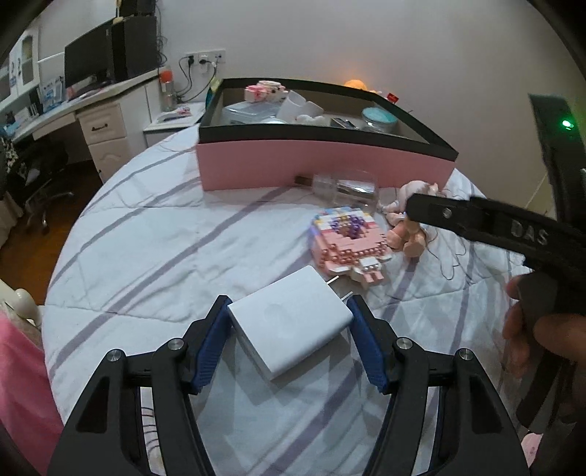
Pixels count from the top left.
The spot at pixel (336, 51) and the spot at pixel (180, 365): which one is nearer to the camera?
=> the spot at pixel (180, 365)
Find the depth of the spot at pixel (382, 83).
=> 1031 millimeters
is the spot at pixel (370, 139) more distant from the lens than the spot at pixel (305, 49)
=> no
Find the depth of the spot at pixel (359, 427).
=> 81 millimeters
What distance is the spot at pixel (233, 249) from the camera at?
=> 147 millimeters
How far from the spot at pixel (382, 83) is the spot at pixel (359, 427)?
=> 1511 millimeters
